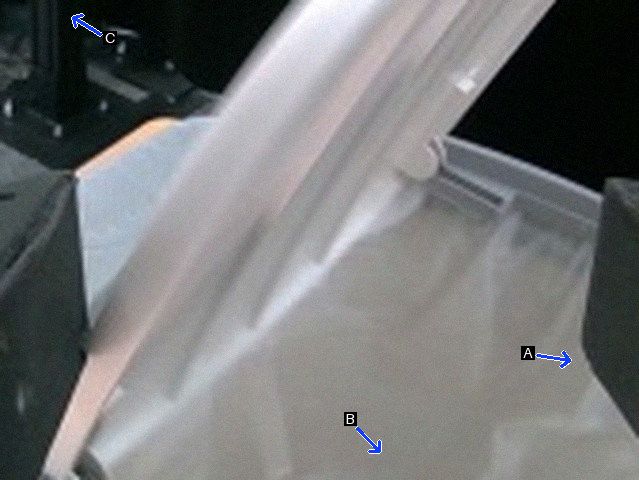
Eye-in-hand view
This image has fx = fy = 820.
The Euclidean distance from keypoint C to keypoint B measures 149 centimetres.
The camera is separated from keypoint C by 160 centimetres.
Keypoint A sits 26 centimetres from the camera.
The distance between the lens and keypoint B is 30 centimetres.
